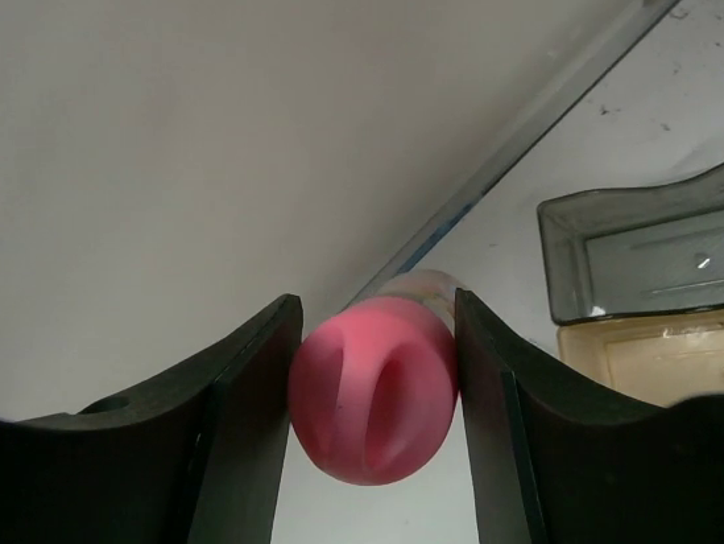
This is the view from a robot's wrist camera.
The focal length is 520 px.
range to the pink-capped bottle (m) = 0.114
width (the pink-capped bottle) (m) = 0.039
